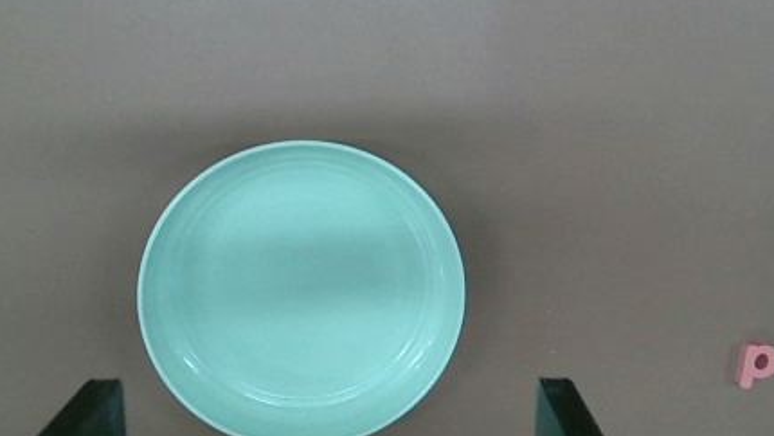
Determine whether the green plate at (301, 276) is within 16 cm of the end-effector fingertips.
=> No.
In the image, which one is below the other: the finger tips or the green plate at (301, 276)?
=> The finger tips.
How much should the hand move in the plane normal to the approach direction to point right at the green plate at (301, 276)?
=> Left: 3.8 cm, then down: 5.5 cm.
